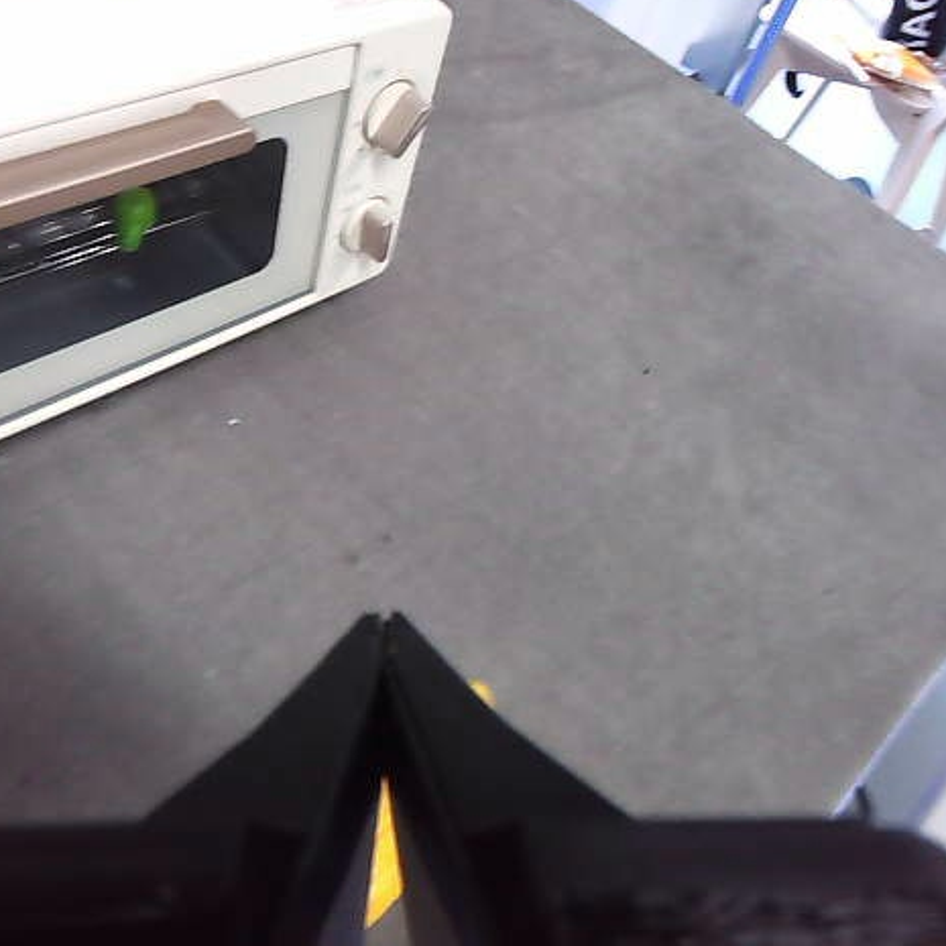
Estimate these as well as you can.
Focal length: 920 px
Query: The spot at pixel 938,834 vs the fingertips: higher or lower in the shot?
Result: Lower.
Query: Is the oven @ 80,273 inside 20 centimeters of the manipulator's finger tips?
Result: No.
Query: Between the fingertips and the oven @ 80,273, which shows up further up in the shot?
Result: The oven @ 80,273.
